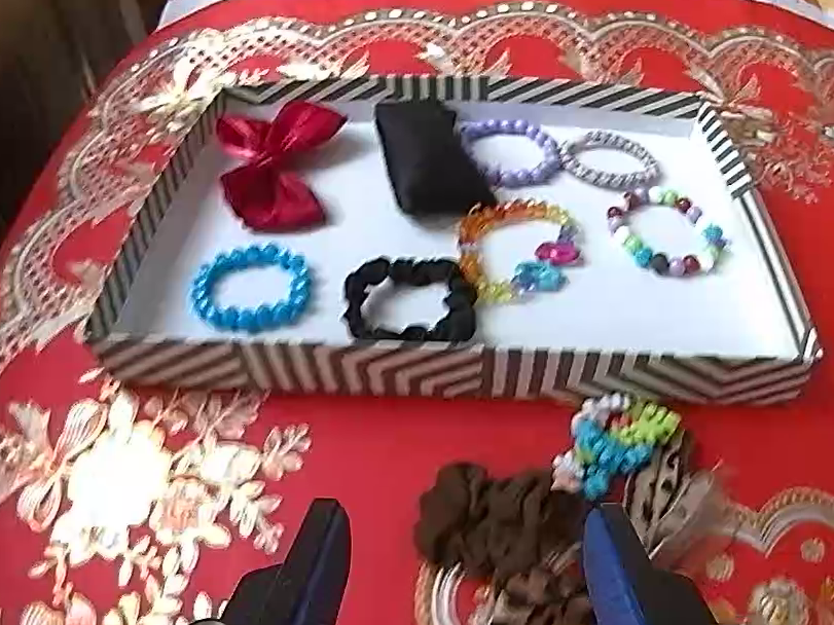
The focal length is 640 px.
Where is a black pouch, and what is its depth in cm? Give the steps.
Pixel: (424, 171)
Opposite edges: (386, 171), (464, 145)
Size in the image = sqrt((464 - 386)^2 + (171 - 145)^2) = 82 px
True size: about 4.6 cm
Depth = focal length * true size / size in the image = 640 * 4.6 / 82 = 35.9 cm
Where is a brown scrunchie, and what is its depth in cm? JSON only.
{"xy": [488, 520], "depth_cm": 22.6}
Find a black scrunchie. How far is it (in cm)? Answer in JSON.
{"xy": [408, 301], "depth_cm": 30.9}
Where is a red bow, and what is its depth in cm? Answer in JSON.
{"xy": [273, 166], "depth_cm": 35.0}
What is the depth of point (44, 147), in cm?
55.3
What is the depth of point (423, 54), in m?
0.442
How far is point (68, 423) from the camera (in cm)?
26.8
